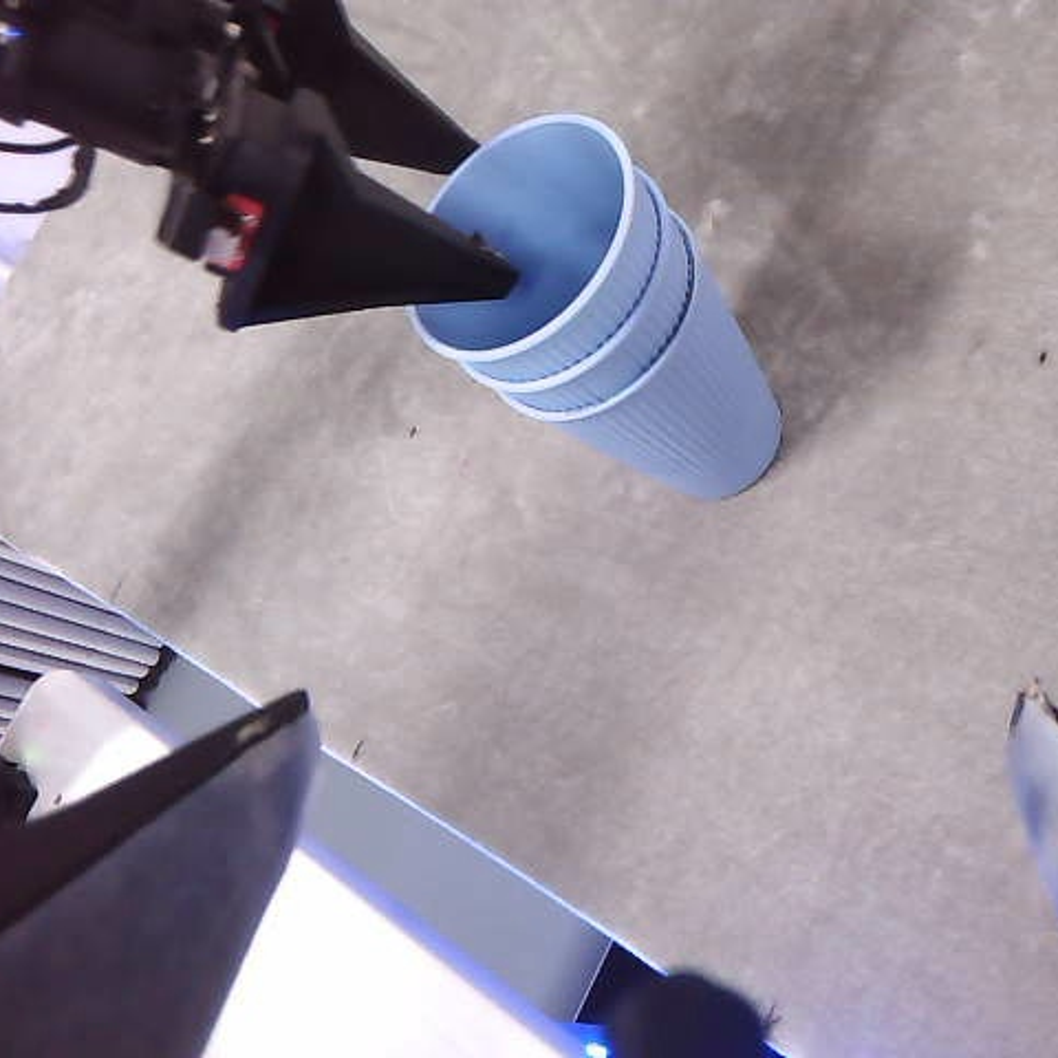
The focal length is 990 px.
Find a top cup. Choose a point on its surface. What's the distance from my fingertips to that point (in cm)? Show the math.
Where the fingertips would meet: at (666, 717), depth ~ 13.4 cm
Top cup: at (549, 192), depth ~ 32.2 cm
Forward = object depth - fingertip depth = 32.2 - 13.4 = 18.8 cm
Right of the fingertips ~ -3.8 cm
Down from the fingertips ~ -13.4 cm
Straight-line distance = sqrt(forward**2 + right**2 + down**2) = sqrt(18.8**2 + (-3.8)**2 + (-13.4)**2) = 23.4 cm
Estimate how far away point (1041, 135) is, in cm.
39.6
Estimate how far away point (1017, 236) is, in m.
0.385
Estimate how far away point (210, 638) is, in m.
0.522
